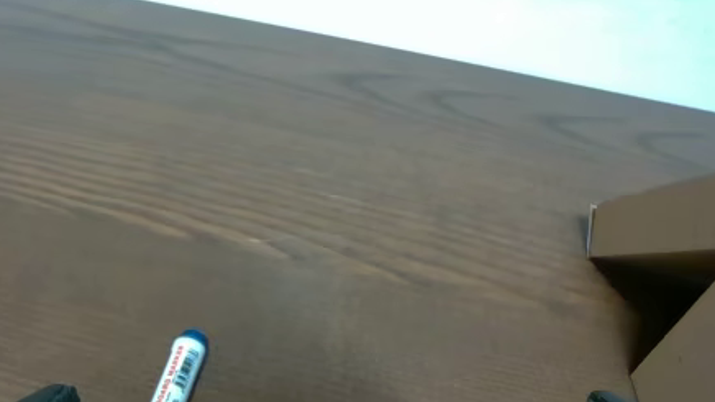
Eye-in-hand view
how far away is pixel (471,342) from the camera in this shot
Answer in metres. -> 0.298 m
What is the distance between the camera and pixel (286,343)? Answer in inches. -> 10.8 in
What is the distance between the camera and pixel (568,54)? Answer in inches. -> 22.5 in
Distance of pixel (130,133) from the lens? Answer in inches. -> 15.4 in
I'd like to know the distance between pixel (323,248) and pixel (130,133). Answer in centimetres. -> 17.8 cm
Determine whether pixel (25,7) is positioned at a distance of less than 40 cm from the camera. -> no
